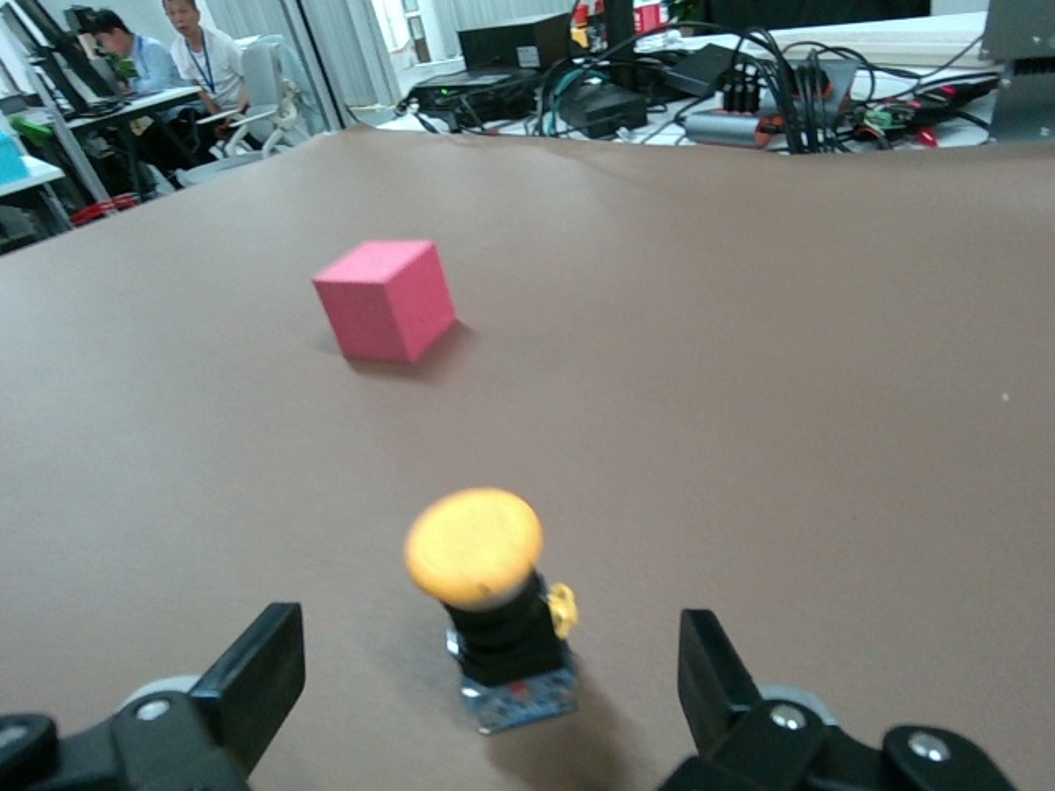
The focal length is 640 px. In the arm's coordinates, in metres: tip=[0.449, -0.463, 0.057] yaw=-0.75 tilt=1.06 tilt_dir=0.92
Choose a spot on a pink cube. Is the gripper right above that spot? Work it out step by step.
Pink cube: at (386, 297)
Where the gripper would land: (537, 757)
Offset right in the image ≈ -0.079 m
Offset up in the image ≈ 0.258 m
Image right, in the arm's axes = (cos(yaw), sin(yaw)) = (cos(-0.75), sin(-0.75)) = (0.732, -0.682)
Image up, in the arm's axes = (-sin(yaw), cos(yaw)) = (0.682, 0.732)
Move = offset right × image right + offset up × image up = -0.079 × (0.732, -0.682) + 0.258 × (0.682, 0.732) = (0.118, 0.243) m
Goal = tip + move = (0.449, -0.463) + (0.118, 0.243) = (0.567, -0.220) m
Distance to move = √(0.118² + 0.243²) = 0.270 m
Lined up (within 0.02 m)? 0.270 ≥ 0.02, so no
